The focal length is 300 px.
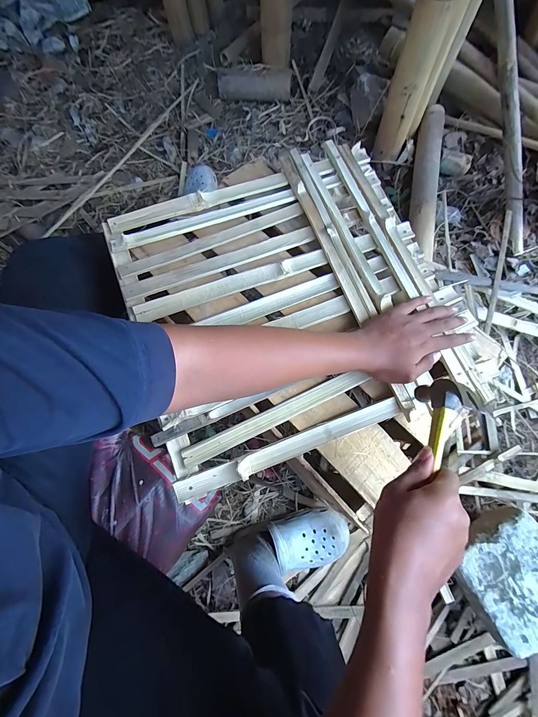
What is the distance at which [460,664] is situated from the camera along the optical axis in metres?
0.63

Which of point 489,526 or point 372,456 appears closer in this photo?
point 372,456

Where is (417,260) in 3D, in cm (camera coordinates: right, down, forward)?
(25.2, -16.6, 51.2)

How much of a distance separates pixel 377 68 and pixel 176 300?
1.32m

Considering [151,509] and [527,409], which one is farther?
[527,409]

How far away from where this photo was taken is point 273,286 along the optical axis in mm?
512

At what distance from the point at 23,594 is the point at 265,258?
494 millimetres

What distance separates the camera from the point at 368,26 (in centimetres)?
117.9

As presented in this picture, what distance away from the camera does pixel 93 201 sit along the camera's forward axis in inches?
37.43

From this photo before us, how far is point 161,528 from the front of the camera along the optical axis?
507 millimetres

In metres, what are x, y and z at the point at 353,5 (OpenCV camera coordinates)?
(0.322, -1.341, 1.146)

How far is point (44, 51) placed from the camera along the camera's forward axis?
117.2cm

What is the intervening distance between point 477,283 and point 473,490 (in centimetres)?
52.3

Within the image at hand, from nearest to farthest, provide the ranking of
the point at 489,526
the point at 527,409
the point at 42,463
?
the point at 42,463, the point at 489,526, the point at 527,409

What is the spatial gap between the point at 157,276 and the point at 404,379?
0.43 meters

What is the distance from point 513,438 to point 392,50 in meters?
1.36

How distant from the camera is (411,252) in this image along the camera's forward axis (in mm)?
515

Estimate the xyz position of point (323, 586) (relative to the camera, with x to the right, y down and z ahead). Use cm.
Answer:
(12.3, 51.2, 67.7)

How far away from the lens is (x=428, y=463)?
32.4 centimetres

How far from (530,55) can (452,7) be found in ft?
2.43

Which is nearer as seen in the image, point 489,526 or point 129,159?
point 489,526

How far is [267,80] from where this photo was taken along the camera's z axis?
1064 mm

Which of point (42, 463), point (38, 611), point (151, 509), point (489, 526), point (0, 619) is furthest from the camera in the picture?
point (489, 526)
